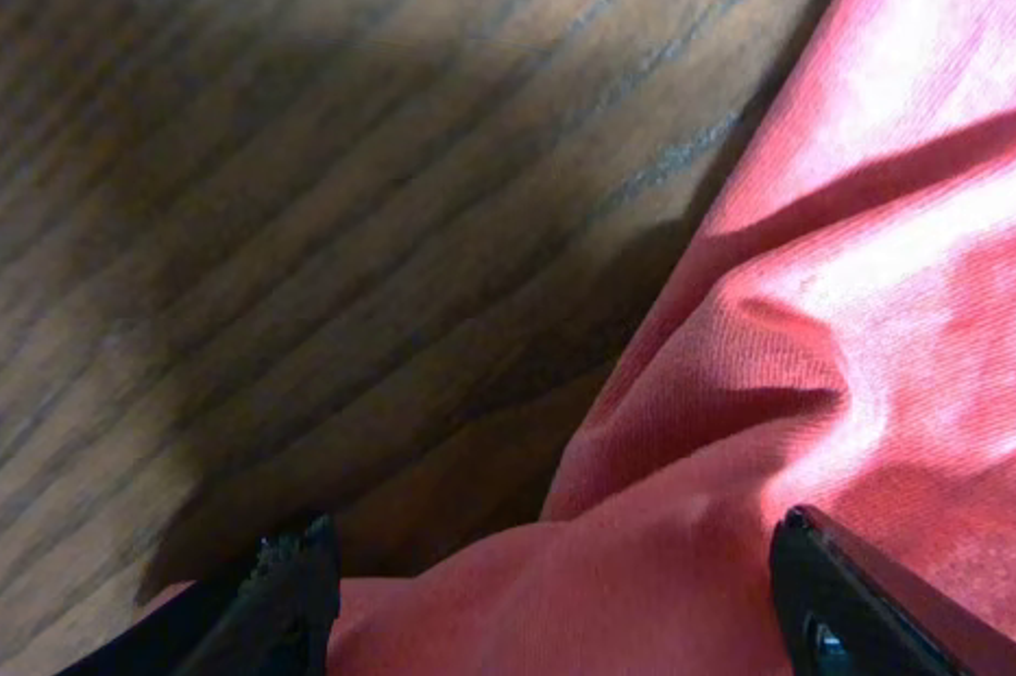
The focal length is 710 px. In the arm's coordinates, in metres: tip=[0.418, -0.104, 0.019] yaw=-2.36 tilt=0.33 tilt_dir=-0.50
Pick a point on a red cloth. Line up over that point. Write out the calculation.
Red cloth: pixel (936, 356)
Going straight down, the gripper lands at: (561, 494)
Gap right in the picture: about 0.059 m
Gap up in the picture: about 0.022 m
Picture right, in the arm's axes = (cos(yaw), sin(yaw)) = (cos(-2.36), sin(-2.36)) = (-0.710, -0.704)
Picture up, in the arm's axes = (-sin(yaw), cos(yaw)) = (0.704, -0.710)
Move = gap right * picture right + gap up * picture up = 0.059 * (-0.710, -0.704) + 0.022 * (0.704, -0.710) = (-0.026, -0.057) m
Target = tip + move = (0.418, -0.104) + (-0.026, -0.057) = (0.392, -0.161) m
Length of the move = sqrt((-0.026)^2 + (-0.057)^2) = 0.063 m
Lined up to begin with (within 0.02 m)? 0.063 >= 0.02, so no
